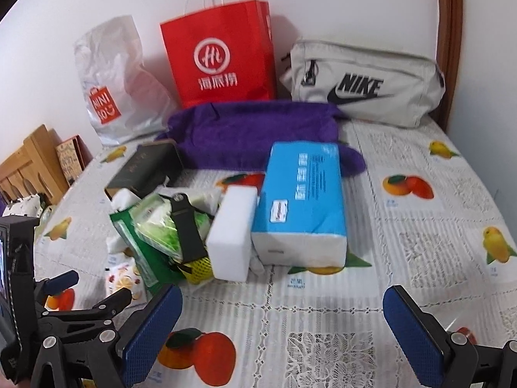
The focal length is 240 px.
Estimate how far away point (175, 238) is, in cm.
21.6
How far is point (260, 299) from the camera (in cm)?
22.4
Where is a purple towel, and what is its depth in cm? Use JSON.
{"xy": [233, 136], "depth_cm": 44.4}
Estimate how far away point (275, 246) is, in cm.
22.6
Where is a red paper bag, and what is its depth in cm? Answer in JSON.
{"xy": [220, 49], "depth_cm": 40.7}
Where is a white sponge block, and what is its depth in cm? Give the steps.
Location: (229, 241)
Edge pixels: (210, 229), (250, 234)
Size in the image = sqrt((250 - 210)^2 + (234 - 229)^2) = 40 px
True size: about 3.3 cm
Depth = focal length * true size / size in the image = 240 * 3.3 / 40 = 19.8 cm
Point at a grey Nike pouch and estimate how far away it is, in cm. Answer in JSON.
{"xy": [373, 84], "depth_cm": 40.8}
